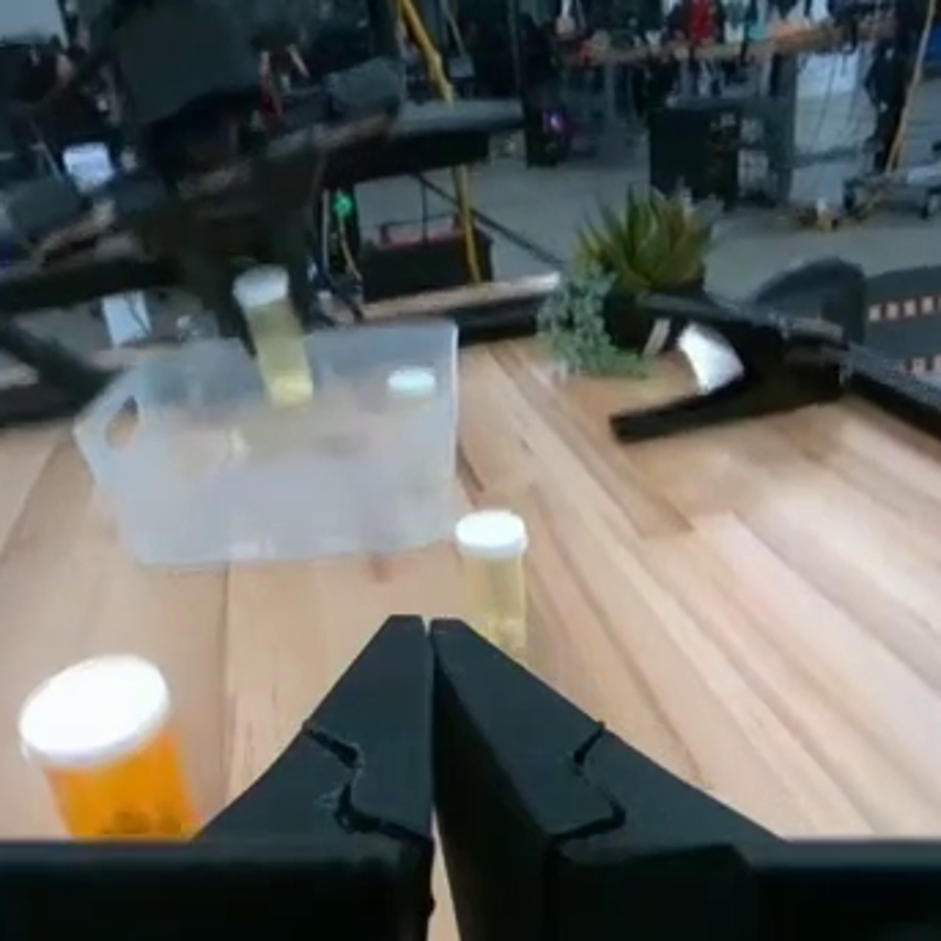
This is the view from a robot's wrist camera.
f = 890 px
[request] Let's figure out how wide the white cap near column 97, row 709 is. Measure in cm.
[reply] 4.4
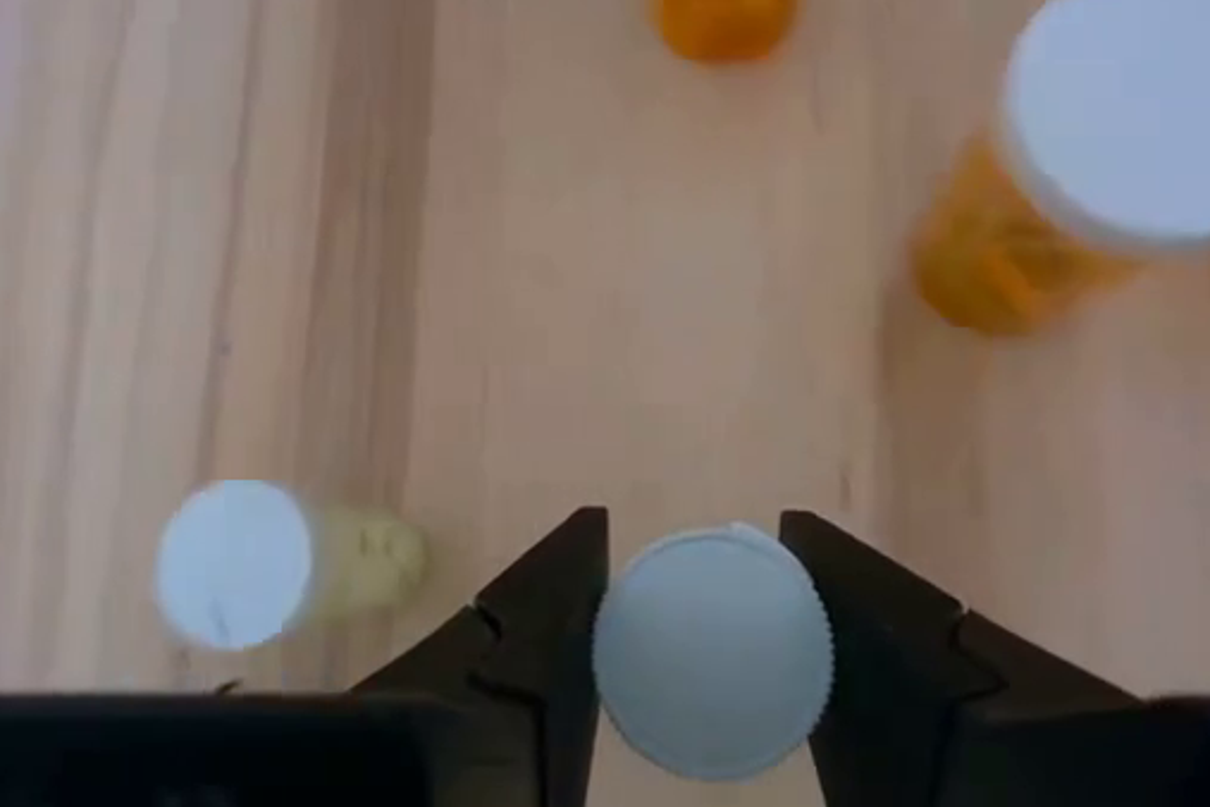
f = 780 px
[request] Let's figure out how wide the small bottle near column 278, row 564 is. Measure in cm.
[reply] 2.1
